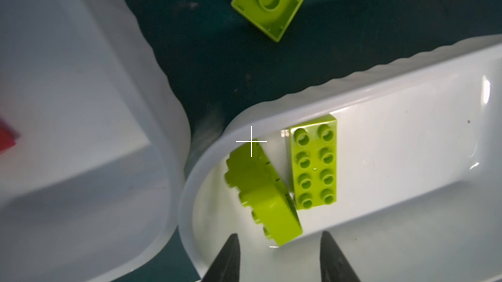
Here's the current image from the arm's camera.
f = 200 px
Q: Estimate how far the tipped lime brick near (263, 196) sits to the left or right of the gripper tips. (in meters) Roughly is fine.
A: 0.01 meters to the left
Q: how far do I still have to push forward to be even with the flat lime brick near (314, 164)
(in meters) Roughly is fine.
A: 0.05 meters
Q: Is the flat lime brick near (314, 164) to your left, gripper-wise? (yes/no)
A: no
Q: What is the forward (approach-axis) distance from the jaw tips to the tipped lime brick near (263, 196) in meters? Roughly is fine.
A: 0.03 meters
